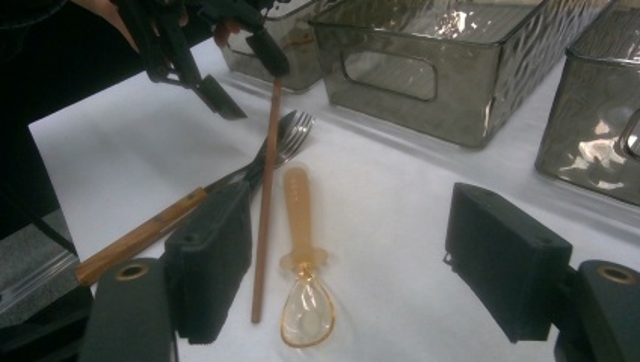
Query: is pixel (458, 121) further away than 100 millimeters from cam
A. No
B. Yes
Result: B.
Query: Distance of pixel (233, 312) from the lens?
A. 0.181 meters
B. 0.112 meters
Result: A.
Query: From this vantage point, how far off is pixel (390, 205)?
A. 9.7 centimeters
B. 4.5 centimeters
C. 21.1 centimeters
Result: C.
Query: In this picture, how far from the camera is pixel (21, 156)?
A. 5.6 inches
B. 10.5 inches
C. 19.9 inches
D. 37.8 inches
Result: D.
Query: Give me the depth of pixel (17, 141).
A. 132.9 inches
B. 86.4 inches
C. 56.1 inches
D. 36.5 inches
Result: D.
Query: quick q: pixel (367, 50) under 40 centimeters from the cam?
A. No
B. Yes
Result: B.
